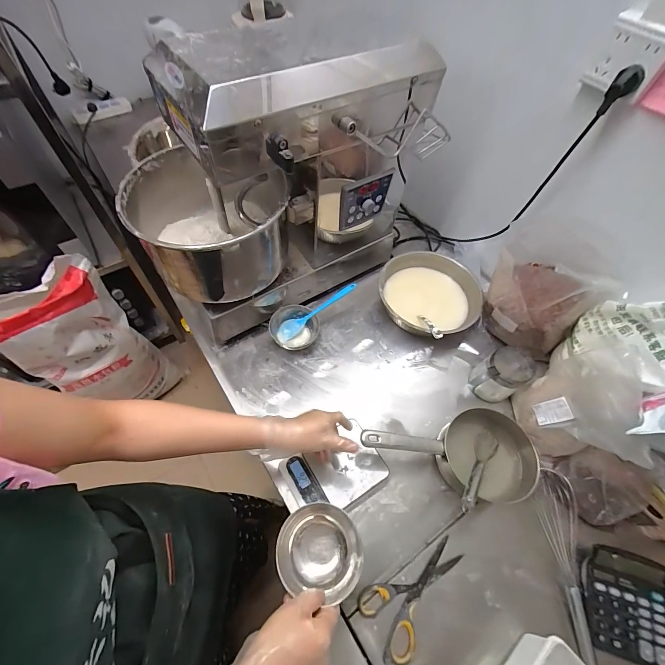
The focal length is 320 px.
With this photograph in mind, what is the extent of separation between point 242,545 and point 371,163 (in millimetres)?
1017

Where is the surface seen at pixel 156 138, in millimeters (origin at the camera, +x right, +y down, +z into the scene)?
(-546, -599, 976)

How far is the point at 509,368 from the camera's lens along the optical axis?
68.5 centimetres

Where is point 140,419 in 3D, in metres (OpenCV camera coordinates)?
(-0.238, 0.107, 0.387)

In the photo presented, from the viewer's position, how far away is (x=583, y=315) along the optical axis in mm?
648

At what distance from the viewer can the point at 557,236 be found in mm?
665

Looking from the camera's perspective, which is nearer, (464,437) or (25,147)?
(464,437)

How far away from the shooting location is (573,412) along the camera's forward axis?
59.8 centimetres

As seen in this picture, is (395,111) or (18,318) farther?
(18,318)

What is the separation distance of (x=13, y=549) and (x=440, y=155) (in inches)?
39.27

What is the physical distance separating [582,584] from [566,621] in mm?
62

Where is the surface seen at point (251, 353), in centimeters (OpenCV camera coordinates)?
(-19.3, 4.9, 74.9)

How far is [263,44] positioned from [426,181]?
0.563 m

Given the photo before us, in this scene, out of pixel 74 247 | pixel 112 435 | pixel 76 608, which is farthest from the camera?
pixel 74 247

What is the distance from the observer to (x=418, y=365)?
29.94 inches

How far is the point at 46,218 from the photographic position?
0.899m

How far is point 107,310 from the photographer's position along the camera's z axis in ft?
3.525

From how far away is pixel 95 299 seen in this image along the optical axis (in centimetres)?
98.5

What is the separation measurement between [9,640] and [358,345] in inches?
25.90

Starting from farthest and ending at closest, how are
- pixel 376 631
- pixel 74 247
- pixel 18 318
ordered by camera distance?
pixel 74 247
pixel 18 318
pixel 376 631

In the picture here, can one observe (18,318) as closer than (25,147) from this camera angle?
Yes

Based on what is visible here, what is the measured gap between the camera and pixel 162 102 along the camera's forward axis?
47.7 cm

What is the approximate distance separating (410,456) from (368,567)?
8.40 inches
